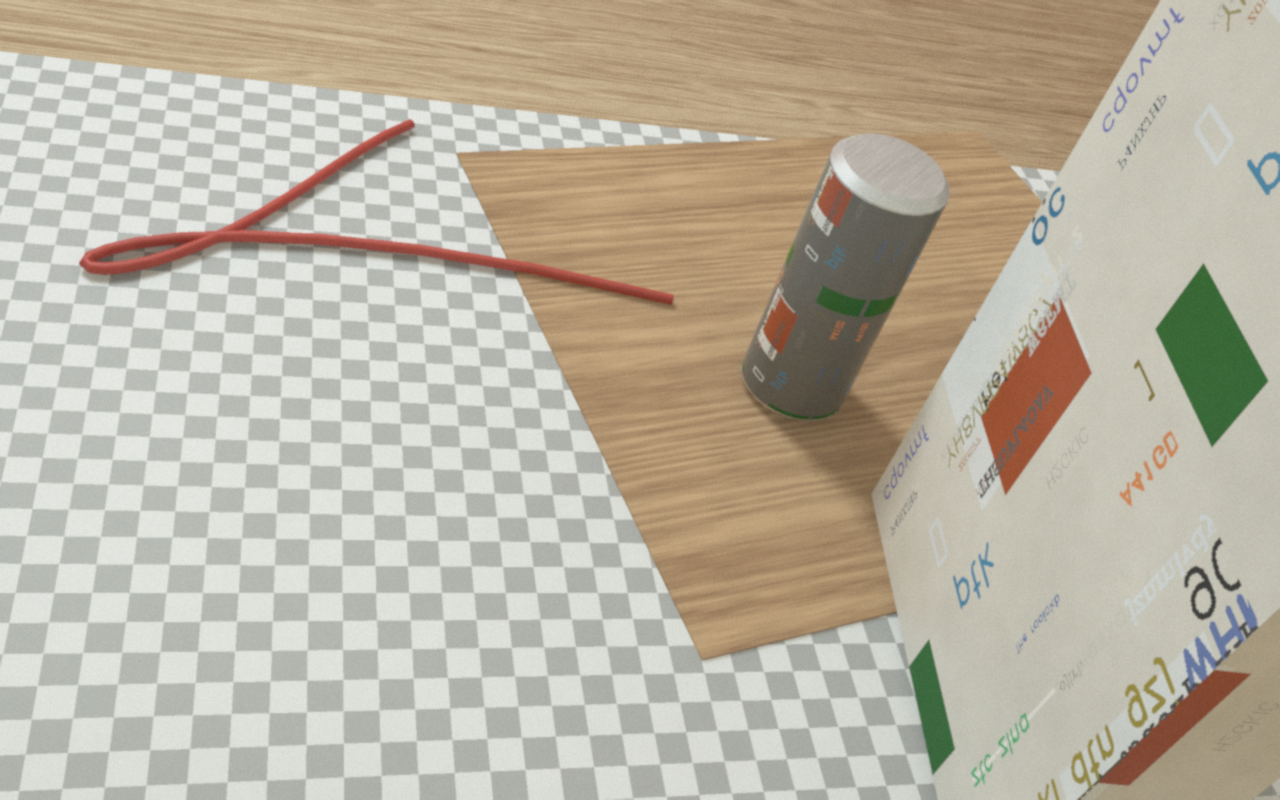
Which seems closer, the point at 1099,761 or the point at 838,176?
the point at 1099,761

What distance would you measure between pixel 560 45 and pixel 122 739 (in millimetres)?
1849

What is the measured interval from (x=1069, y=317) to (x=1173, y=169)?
65 millimetres

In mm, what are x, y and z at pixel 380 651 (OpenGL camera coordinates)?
(-96, -93, -458)

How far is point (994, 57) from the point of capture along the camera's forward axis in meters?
2.490

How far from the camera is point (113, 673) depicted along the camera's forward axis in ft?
1.401

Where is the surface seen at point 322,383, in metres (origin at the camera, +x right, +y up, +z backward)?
(-0.138, 0.007, -0.541)

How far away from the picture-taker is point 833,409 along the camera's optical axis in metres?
0.594

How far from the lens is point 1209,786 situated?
379 millimetres

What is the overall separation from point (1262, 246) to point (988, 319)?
153 mm

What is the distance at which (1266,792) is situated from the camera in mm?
512

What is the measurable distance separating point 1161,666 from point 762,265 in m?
0.365

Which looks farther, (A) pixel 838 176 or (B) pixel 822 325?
(B) pixel 822 325

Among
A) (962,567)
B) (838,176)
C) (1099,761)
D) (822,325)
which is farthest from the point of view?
(822,325)

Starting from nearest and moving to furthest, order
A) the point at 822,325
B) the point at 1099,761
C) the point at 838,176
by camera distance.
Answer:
1. the point at 1099,761
2. the point at 838,176
3. the point at 822,325

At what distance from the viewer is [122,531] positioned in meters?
0.466

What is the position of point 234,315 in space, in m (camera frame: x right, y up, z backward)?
(-0.181, 0.038, -0.556)

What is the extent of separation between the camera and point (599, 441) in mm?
556

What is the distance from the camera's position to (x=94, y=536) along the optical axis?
1.516ft

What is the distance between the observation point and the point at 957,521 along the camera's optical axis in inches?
19.12

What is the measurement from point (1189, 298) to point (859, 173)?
0.571 feet

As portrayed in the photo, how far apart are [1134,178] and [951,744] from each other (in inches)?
8.45
